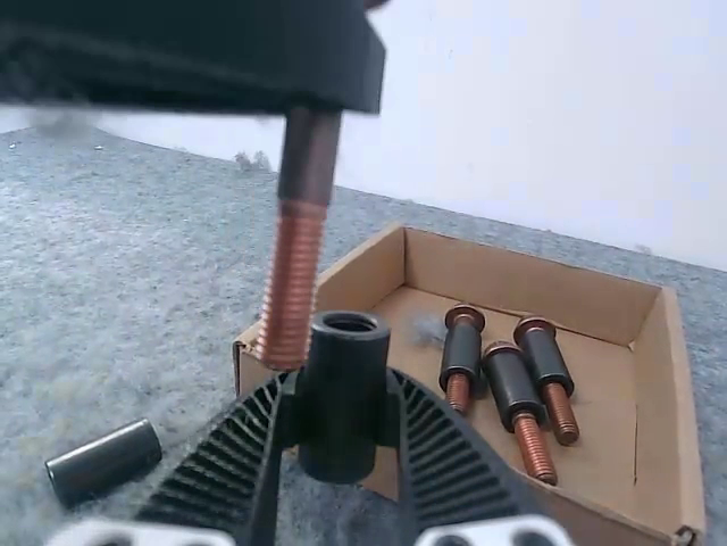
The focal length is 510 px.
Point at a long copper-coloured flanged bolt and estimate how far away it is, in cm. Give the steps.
Position in the image: (311, 131)
Edges: (279, 370), (315, 112)
Span in pixels = sqrt((315 - 279)^2 + (370 - 112)^2) = 260 px
Real span: about 4.3 cm
Depth = focal length * real span / span in pixels = 510 * 4.3 / 260 = 8.4 cm
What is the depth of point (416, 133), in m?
0.449
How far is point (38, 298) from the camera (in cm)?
31.2
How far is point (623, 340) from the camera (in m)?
0.282
